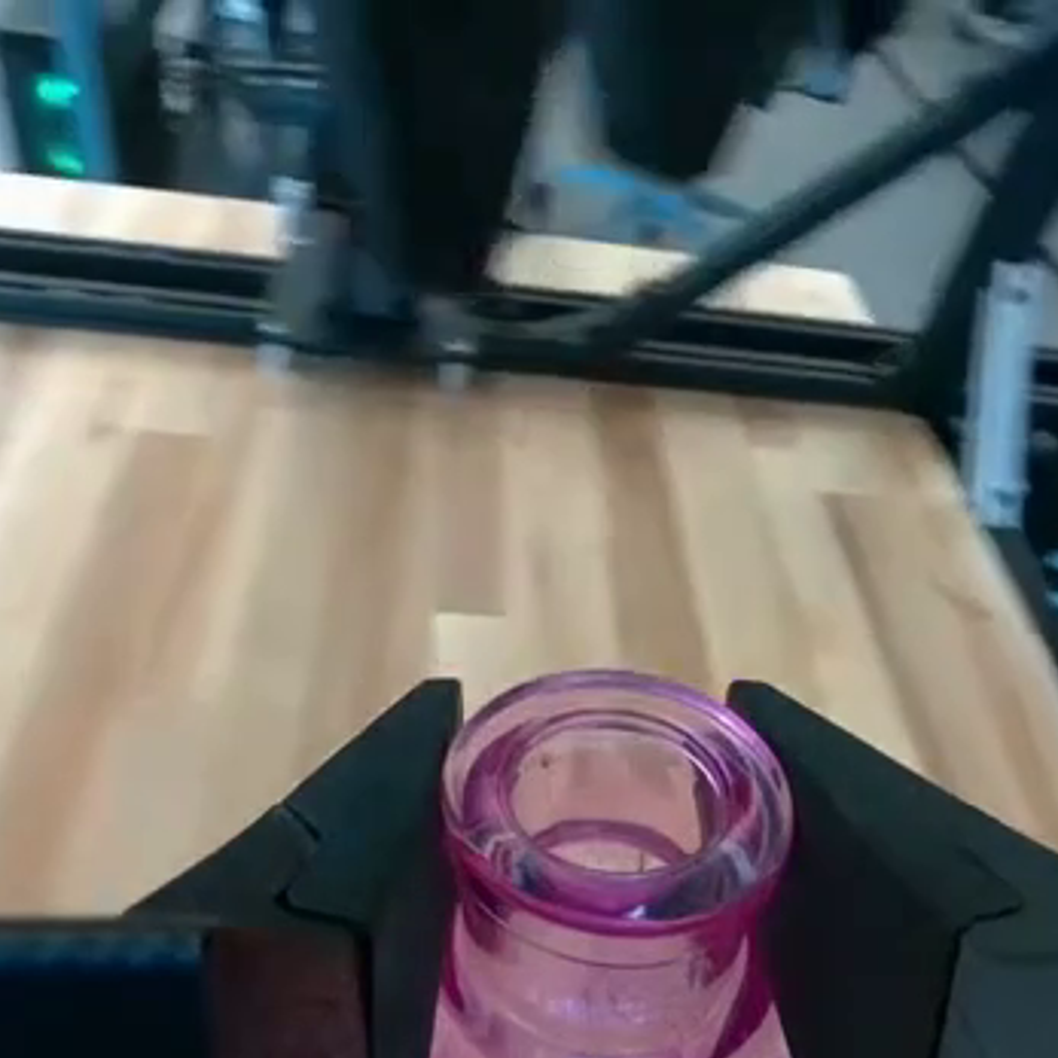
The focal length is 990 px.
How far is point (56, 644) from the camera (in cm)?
42.6
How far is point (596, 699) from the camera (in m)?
0.10
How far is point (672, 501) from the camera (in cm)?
55.2
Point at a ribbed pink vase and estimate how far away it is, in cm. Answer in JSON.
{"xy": [617, 797], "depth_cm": 9.3}
